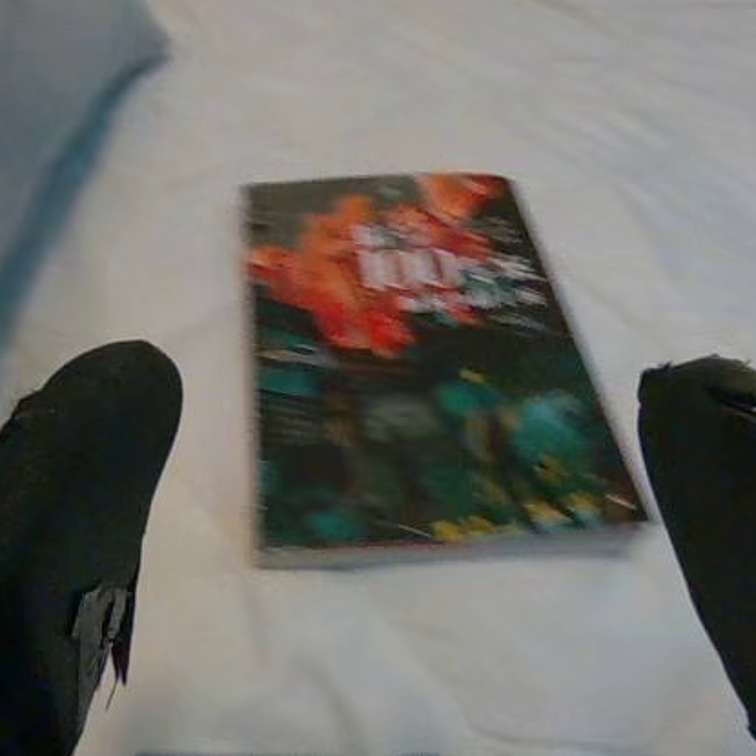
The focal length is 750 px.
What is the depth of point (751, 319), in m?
0.357
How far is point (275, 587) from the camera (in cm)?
24.2
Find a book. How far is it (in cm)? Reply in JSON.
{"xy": [432, 425], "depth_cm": 28.2}
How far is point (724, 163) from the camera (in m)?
0.451
